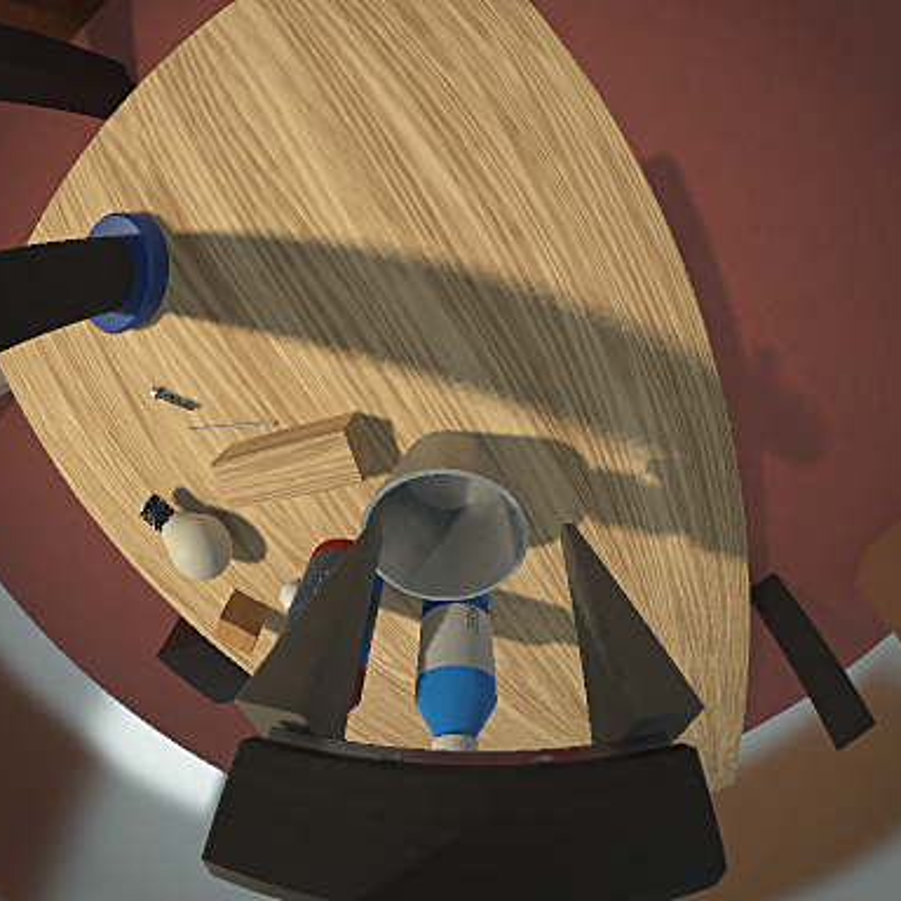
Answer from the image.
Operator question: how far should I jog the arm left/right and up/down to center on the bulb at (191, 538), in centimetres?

21.1cm left, 7.0cm down

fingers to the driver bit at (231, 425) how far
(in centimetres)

20.1cm

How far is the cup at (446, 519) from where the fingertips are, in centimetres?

11.4cm

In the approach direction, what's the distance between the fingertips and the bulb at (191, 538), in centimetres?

5.8cm

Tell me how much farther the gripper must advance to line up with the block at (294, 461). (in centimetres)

7.3cm

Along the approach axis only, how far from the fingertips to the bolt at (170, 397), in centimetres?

9.7cm

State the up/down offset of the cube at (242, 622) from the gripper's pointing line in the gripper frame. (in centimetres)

17.8cm down

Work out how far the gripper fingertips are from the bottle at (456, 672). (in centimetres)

13.3cm

